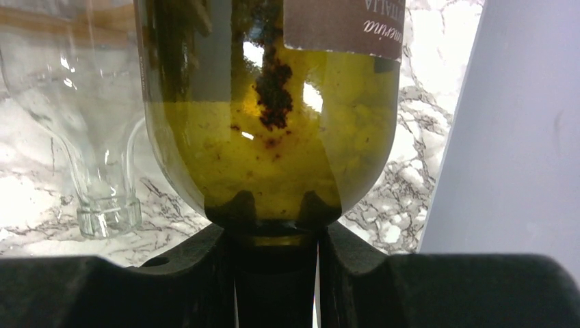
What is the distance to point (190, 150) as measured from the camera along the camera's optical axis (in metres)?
0.082

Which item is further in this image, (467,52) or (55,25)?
(467,52)

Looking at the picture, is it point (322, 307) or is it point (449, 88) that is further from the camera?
point (449, 88)

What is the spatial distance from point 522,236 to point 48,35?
42.3 centimetres

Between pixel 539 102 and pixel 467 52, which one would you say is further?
pixel 467 52

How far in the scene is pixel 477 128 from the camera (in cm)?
33.9

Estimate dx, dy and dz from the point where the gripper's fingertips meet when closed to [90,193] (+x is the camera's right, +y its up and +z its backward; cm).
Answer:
(-14.2, -0.1, -6.6)

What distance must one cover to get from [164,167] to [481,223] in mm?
345

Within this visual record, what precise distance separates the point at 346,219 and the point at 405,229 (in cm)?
8.0

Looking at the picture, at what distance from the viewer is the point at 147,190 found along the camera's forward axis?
0.749ft

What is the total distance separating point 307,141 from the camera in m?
0.080

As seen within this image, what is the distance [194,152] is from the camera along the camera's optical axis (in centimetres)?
8.2

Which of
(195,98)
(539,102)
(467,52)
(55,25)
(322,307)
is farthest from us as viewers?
(467,52)

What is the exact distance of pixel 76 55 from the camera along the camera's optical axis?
19.8 centimetres

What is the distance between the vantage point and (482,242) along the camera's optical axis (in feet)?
1.046

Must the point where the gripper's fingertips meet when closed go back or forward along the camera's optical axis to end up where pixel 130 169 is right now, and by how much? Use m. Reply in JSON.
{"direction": "forward", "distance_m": 0.073}

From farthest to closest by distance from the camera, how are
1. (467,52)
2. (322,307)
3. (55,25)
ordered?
(467,52) > (55,25) > (322,307)

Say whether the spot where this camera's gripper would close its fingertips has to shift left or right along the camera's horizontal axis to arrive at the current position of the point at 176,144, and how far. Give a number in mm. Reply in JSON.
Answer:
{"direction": "left", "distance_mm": 27}

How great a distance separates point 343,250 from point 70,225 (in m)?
0.221

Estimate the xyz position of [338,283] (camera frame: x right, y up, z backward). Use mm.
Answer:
(10, -26, -65)

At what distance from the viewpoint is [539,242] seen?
0.893ft

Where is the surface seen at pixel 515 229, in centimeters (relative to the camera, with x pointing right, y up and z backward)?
(22.3, -6.3, -29.3)

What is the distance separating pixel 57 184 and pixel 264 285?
188 mm

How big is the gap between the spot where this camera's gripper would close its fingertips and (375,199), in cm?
18.5

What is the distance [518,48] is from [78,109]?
1.383 feet

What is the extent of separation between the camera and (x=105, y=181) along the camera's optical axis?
0.712ft

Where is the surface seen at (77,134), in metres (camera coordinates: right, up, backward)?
(-0.150, 0.022, -0.206)
